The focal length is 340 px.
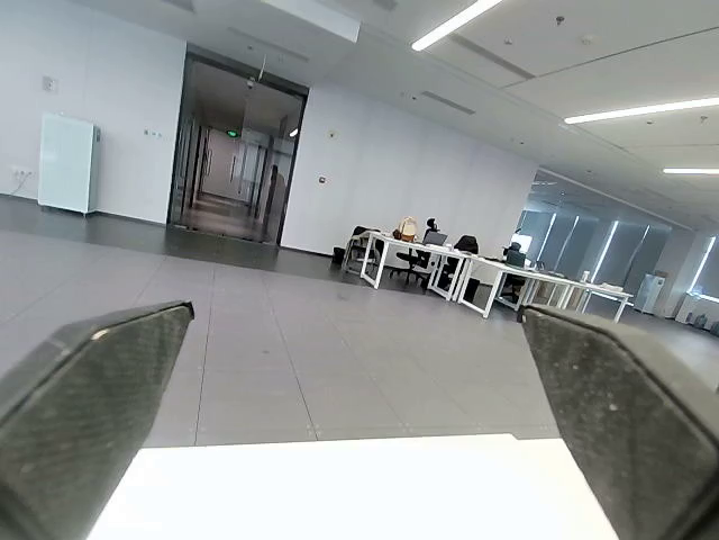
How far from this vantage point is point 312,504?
1.082 ft

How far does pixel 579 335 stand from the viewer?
71 millimetres

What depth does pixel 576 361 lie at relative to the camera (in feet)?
0.23

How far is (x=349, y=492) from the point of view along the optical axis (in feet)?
1.16

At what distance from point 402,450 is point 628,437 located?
0.42 metres

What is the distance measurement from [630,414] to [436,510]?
1.211 ft

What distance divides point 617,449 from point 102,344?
9.5 cm

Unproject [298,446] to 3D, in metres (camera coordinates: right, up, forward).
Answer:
(-0.070, -0.184, 0.400)

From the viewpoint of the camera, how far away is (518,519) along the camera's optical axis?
0.37m

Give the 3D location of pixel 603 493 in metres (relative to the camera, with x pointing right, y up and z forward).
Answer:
(0.048, -0.040, 0.066)

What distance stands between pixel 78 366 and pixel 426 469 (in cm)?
43.2

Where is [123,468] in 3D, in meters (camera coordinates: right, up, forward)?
(-0.048, -0.037, 0.070)

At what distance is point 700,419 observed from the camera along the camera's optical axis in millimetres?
47

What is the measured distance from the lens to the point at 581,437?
7.1 centimetres

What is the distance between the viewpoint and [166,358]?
0.08m

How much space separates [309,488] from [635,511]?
346mm

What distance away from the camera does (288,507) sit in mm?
319
